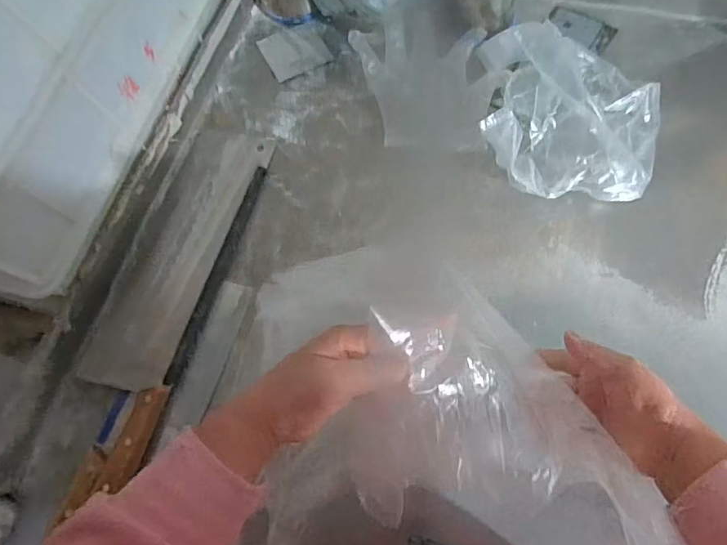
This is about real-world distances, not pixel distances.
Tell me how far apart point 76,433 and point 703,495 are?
59.9 centimetres

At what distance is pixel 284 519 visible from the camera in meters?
0.481

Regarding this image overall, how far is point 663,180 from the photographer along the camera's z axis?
1.974ft

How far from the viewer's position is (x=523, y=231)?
23.39 inches

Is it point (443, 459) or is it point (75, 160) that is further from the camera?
point (75, 160)

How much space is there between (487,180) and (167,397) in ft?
1.445

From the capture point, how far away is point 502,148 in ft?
1.746

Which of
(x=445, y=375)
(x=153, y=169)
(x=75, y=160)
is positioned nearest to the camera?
(x=445, y=375)

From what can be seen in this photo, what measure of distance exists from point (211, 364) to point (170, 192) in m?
0.240

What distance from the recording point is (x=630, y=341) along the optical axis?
21.46 inches

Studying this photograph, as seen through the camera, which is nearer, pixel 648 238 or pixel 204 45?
pixel 648 238

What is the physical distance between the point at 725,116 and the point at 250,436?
0.674 m

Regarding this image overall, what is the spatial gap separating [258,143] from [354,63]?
0.181 m

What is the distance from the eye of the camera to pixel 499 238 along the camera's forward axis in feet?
1.955

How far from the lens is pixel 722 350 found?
52.5 cm

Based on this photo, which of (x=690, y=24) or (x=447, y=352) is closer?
(x=447, y=352)

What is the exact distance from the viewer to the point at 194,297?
1.987 ft

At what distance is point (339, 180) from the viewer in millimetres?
654

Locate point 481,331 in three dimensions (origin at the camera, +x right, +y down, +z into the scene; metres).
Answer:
(0.105, 0.051, 0.449)

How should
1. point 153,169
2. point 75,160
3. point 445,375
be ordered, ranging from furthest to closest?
point 153,169, point 75,160, point 445,375

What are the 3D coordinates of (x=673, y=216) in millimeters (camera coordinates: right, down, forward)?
(367, -66, 582)

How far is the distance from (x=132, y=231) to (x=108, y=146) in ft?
0.362

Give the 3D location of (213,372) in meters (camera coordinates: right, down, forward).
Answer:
(-0.167, 0.110, 0.588)
